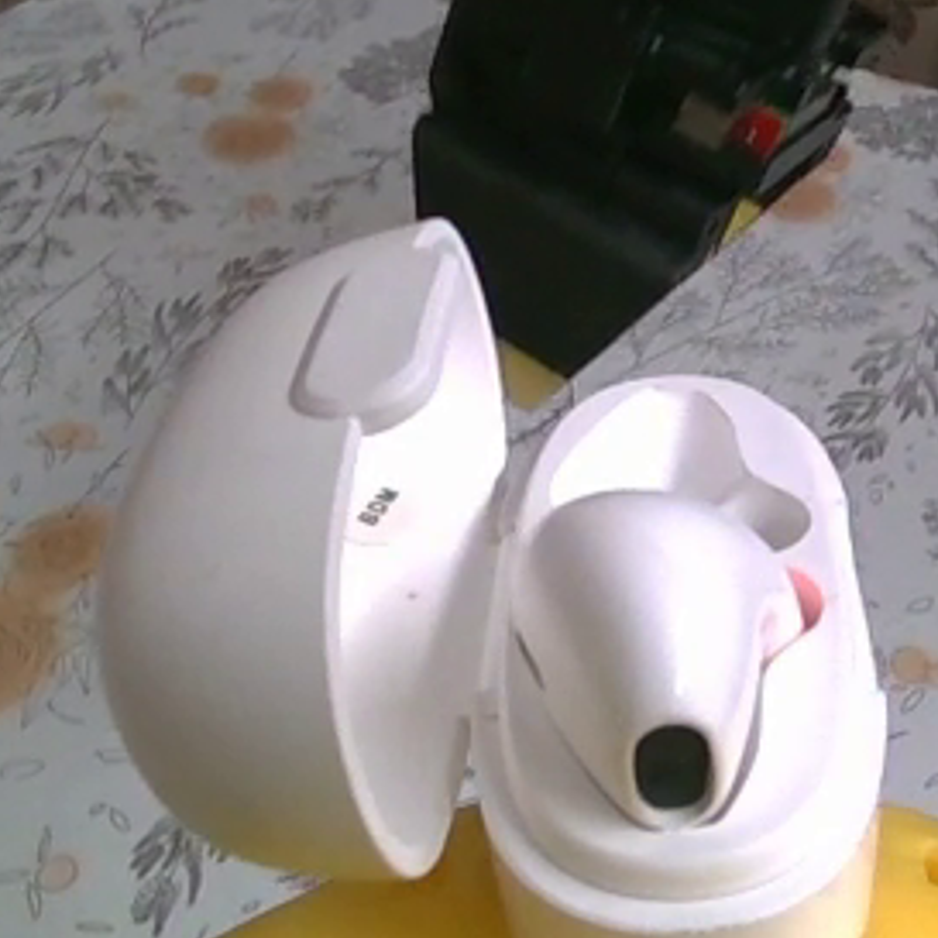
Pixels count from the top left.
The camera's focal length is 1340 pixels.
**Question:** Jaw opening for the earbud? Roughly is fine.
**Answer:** 13 millimetres

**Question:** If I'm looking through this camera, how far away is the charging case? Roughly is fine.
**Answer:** 54 millimetres

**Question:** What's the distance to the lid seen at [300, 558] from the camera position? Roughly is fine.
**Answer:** 56 millimetres

